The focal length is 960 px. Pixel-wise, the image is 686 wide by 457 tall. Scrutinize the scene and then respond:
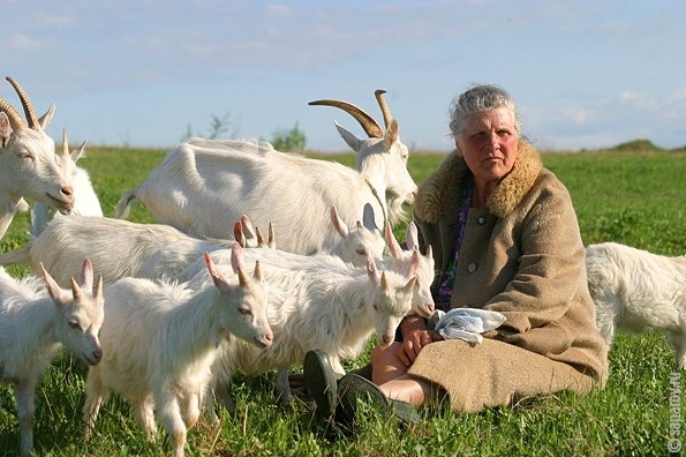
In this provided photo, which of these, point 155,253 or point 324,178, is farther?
point 324,178

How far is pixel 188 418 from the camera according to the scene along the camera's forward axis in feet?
13.3

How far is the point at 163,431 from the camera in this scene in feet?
14.1

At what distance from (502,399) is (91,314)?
2.01 m

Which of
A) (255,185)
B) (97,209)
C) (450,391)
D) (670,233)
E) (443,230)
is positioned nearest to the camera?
(450,391)

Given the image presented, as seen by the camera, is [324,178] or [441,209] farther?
[324,178]

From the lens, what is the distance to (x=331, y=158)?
30.6 m

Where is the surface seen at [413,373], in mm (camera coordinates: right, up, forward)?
(334, -688, 4558)

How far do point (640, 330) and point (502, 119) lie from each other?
2.48 m

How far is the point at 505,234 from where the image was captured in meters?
5.05

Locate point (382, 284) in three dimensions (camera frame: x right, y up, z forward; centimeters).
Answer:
(19, -26, 453)

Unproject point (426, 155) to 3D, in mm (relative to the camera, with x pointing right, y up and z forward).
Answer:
(3250, 2867, 37568)

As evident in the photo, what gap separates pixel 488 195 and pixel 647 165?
2769cm

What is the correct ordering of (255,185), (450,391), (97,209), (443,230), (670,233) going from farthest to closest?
(670,233) → (97,209) → (255,185) → (443,230) → (450,391)

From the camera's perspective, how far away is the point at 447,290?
537 centimetres

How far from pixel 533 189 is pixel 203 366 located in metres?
2.07

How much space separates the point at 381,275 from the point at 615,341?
2.96 metres

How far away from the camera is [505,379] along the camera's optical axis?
4.69m

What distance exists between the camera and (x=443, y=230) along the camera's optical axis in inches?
215

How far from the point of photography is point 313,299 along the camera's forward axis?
16.5ft

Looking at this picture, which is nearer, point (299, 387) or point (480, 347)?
point (480, 347)

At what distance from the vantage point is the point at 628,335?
23.7 feet

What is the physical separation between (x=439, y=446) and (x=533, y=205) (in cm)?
159
